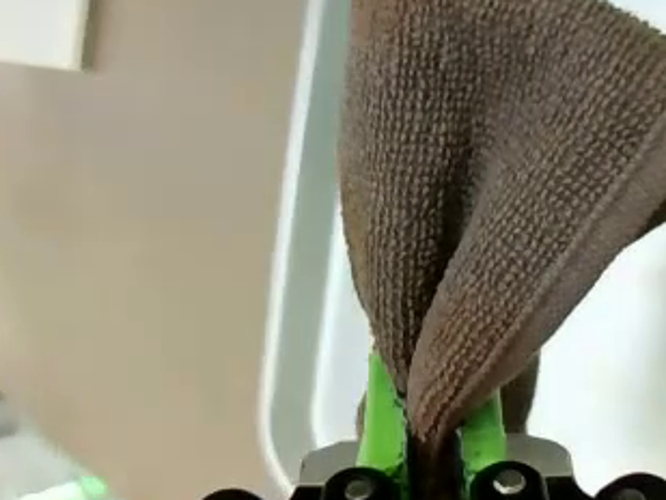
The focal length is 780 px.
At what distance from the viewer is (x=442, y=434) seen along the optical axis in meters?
0.116

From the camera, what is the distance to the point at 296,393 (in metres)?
0.421

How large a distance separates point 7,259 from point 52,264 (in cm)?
10.3

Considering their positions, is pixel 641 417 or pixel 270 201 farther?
pixel 270 201

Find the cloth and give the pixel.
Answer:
(511, 169)

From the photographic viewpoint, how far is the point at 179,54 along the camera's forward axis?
20.41 inches

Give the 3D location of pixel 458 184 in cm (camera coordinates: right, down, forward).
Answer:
(2.0, -1.0, 12.3)

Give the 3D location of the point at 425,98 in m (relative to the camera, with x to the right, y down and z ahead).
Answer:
(0.015, -0.024, 0.123)

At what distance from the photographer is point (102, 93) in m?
0.590

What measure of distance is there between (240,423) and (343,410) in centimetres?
9.6

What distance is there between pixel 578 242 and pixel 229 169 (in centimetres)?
38.7

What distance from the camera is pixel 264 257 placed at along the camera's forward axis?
1.515 feet

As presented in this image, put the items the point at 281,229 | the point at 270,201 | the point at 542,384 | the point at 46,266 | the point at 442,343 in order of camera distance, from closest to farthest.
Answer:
the point at 442,343 < the point at 542,384 < the point at 281,229 < the point at 270,201 < the point at 46,266

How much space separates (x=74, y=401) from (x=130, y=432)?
0.089m

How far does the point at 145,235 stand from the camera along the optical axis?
55.1 cm

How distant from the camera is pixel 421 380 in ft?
0.382

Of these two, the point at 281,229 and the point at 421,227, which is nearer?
the point at 421,227

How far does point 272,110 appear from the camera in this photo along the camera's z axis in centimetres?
45.3
